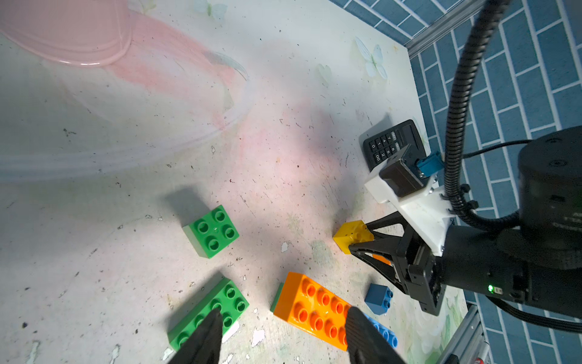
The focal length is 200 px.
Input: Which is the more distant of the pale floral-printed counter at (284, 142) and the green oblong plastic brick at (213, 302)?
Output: From the camera's viewpoint, the farther of the pale floral-printed counter at (284, 142) and the green oblong plastic brick at (213, 302) is the pale floral-printed counter.
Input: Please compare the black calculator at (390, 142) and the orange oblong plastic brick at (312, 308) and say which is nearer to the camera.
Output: For the black calculator at (390, 142) versus the orange oblong plastic brick at (312, 308), closer to the camera is the orange oblong plastic brick.
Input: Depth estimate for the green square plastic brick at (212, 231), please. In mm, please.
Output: The photo places the green square plastic brick at (212, 231) at a depth of 172 millimetres.
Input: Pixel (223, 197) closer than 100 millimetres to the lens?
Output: no
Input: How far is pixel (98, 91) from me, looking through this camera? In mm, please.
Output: The camera sees pixel (98, 91) at a depth of 175 millimetres.
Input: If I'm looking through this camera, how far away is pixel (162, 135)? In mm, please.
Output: The estimated depth of pixel (162, 135) from the camera is 198 millimetres.
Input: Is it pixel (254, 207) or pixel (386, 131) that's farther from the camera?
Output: Ranking pixel (254, 207) and pixel (386, 131) by depth, the farther comes out as pixel (386, 131).
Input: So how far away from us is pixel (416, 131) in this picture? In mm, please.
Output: Pixel (416, 131) appears at a camera distance of 422 millimetres.
